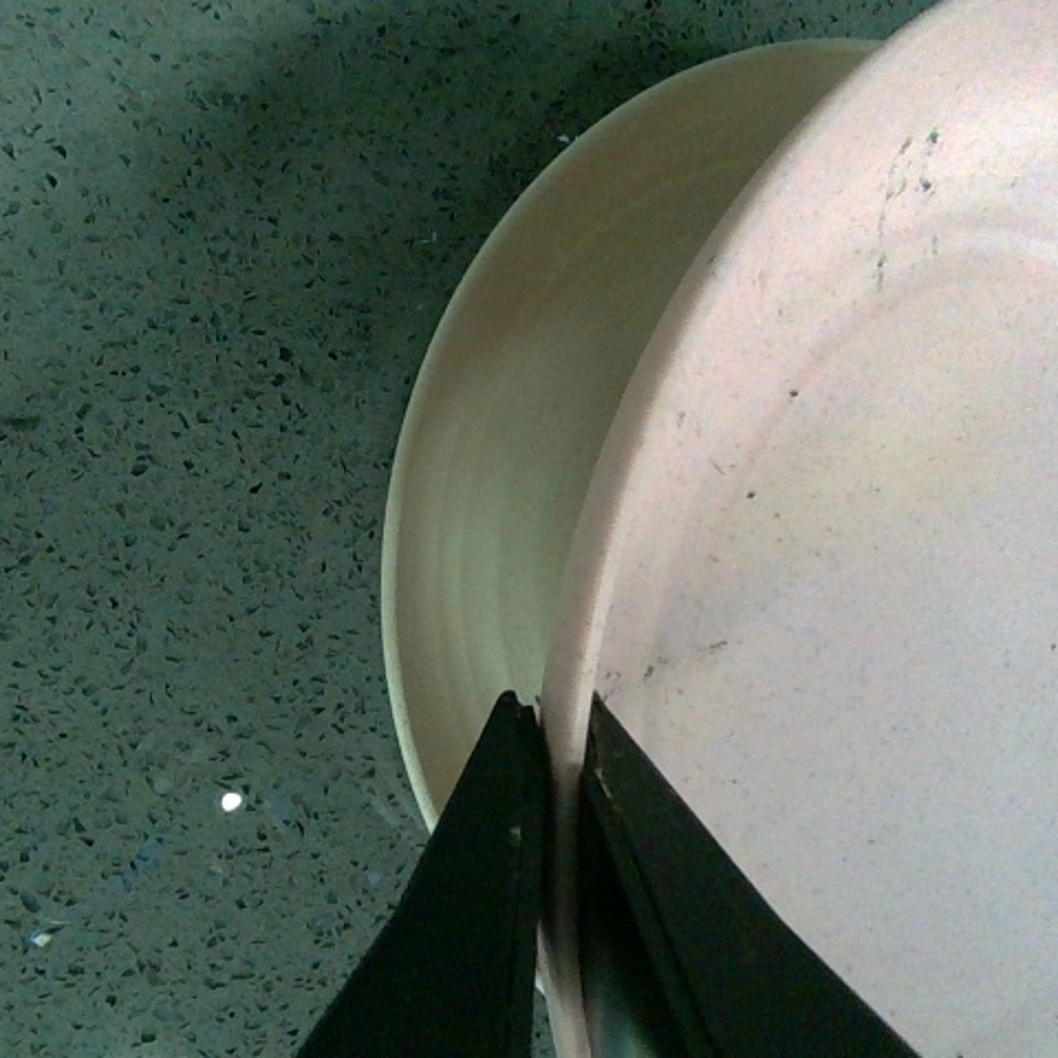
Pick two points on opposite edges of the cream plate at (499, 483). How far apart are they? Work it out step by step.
Actual span: about 13.4 cm
Edge pixels: (390, 698), (721, 58)
Span in the image = sqrt((721 - 390)^2 + (698 - 58)^2) = 721 px
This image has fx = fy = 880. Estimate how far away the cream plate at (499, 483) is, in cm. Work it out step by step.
Distance = focal length * actual span / span in the image = 880 * 13.4 / 721 = 16.4 cm
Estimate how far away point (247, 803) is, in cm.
17.7
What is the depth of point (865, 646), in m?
0.135
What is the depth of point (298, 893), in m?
0.180
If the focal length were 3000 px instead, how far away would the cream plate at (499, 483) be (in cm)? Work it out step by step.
Distance = focal length * actual span / span in the image = 3000 * 13.4 / 721 = 55.8 cm
